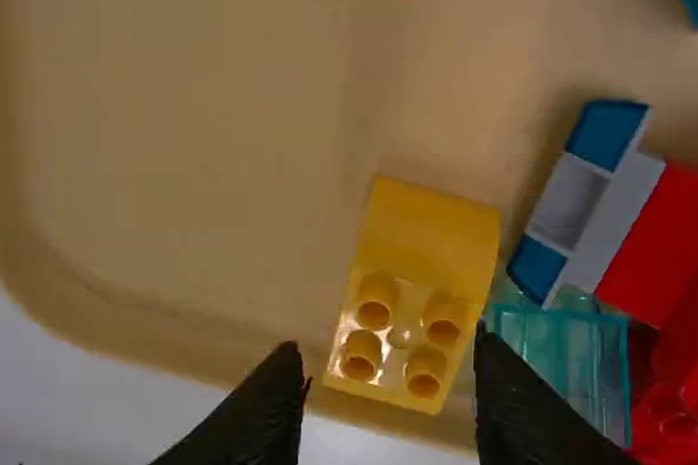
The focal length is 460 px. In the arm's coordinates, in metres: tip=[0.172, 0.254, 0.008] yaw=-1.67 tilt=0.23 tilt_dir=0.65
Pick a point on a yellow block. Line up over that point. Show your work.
Yellow block: pixel (416, 292)
Going straight down, the gripper lands at: (398, 321)
Gap right in the picture ≈ 0.004 m
Gap up in the picture ≈ 0.008 m
Picture right, in the arm's axes = (cos(yaw), sin(yaw)) = (cos(-1.67), sin(-1.67)) = (-0.099, -0.995)
Picture up, in the arm's axes = (-sin(yaw), cos(yaw)) = (0.995, -0.099)
Move = gap right * picture right + gap up * picture up = 0.004 * (-0.099, -0.995) + 0.008 * (0.995, -0.099) = (0.008, -0.005) m
Target = tip + move = (0.172, 0.254) + (0.008, -0.005) = (0.180, 0.249) m
Length of the move = sqrt(0.008^2 + (-0.005)^2) = 0.009 m
Lined up before moving (within 0.02 m)? 0.009 < 0.02, so yes
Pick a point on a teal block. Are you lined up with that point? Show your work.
Teal block: pixel (565, 361)
Going straight down, the gripper lands at: (398, 321)
Gap right in the picture ≈ 0.041 m
Gap up in the picture ≈ -0.013 m
Picture right, in the arm's axes = (cos(yaw), sin(yaw)) = (cos(-1.67), sin(-1.67)) = (-0.099, -0.995)
Picture up, in the arm's axes = (-sin(yaw), cos(yaw)) = (0.995, -0.099)
Move = gap right * picture right + gap up * picture up = 0.041 * (-0.099, -0.995) + (-0.013) * (0.995, -0.099) = (-0.017, -0.040) m
Target = tip + move = (0.172, 0.254) + (-0.017, -0.040) = (0.155, 0.214) m
Length of the move = sqrt((-0.017)^2 + (-0.040)^2) = 0.043 m
Lined up (within 0.02 m)? 0.043 >= 0.02, so no
